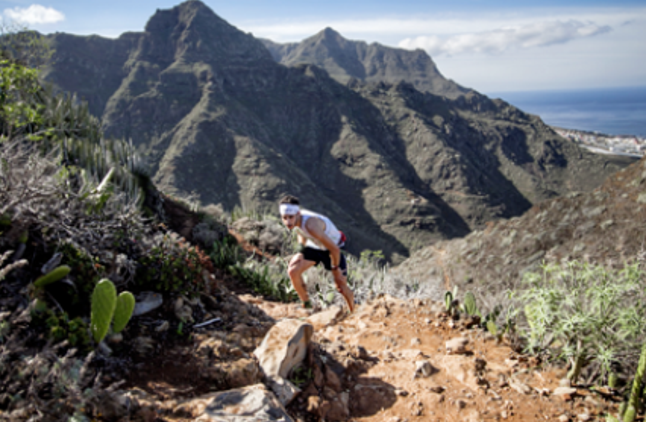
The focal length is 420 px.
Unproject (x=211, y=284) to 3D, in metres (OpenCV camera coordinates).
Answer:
(-1.51, 1.00, 5.67)

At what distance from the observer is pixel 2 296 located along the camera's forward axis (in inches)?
128

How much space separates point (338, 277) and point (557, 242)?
7022 mm

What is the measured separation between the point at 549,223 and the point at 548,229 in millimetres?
296

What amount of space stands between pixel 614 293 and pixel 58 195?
543 centimetres

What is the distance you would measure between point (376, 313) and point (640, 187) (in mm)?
7844

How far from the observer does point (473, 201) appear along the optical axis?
71067 mm

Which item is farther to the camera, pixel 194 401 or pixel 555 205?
pixel 555 205

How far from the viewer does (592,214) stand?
392 inches

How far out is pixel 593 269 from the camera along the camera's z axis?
4.43 metres

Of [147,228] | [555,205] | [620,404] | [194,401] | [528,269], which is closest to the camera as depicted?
[194,401]

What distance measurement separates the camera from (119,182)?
9018mm

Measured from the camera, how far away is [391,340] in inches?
219

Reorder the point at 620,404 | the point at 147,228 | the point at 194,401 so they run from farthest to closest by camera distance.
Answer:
the point at 147,228
the point at 620,404
the point at 194,401

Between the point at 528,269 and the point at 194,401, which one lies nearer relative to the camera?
the point at 194,401

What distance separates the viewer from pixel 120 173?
30.1 ft

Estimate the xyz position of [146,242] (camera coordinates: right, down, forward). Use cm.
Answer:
(-204, 36, 482)

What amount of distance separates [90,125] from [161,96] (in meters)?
72.4

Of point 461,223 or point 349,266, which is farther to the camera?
point 461,223

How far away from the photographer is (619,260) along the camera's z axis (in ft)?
26.7

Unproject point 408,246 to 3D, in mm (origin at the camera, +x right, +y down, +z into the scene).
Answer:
(11794, 4914, 57902)

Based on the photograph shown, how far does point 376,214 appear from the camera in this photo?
66197 mm

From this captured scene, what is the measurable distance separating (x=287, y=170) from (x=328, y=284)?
5761 centimetres
